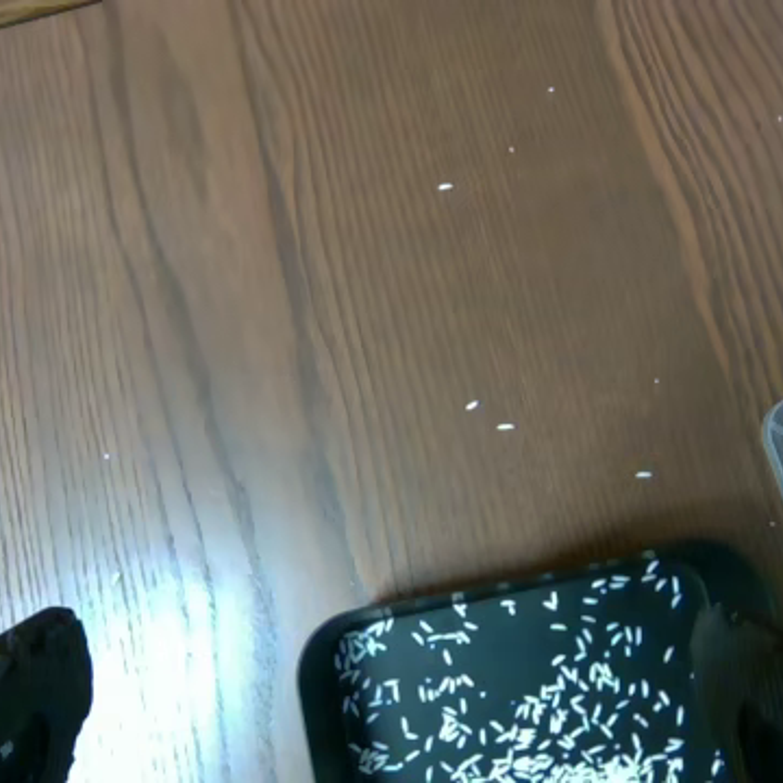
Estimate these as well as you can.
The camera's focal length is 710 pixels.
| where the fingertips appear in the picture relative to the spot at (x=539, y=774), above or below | above |
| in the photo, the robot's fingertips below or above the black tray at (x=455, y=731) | above |
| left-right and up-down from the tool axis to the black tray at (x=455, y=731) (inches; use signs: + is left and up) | -1.2, -7.6 |
